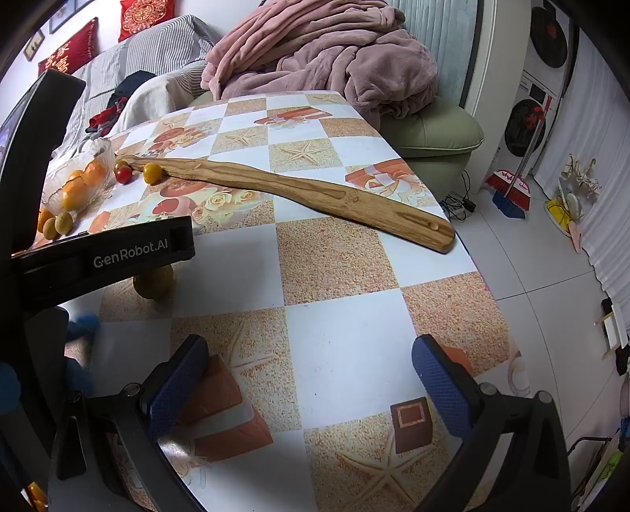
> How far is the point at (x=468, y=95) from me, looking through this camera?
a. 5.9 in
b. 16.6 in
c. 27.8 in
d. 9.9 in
c. 27.8 in
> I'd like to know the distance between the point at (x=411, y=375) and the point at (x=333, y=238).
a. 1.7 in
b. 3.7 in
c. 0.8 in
b. 3.7 in
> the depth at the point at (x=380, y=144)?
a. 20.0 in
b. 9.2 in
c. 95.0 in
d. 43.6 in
b. 9.2 in
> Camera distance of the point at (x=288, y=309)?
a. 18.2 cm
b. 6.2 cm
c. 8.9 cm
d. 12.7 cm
d. 12.7 cm
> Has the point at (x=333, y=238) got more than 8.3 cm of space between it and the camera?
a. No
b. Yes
b. Yes
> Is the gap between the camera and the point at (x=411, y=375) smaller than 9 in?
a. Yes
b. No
a. Yes
